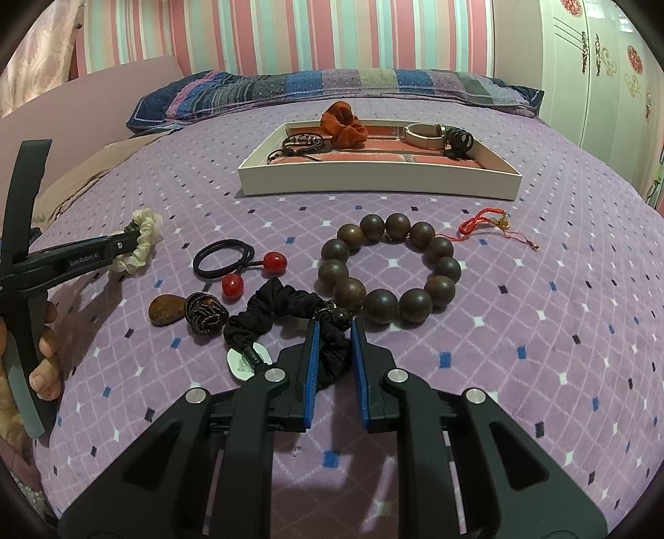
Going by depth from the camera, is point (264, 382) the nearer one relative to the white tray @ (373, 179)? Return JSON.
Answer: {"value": true}
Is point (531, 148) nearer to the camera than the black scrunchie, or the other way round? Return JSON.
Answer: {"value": "black scrunchie"}
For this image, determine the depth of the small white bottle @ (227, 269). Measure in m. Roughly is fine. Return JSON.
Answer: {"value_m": null}
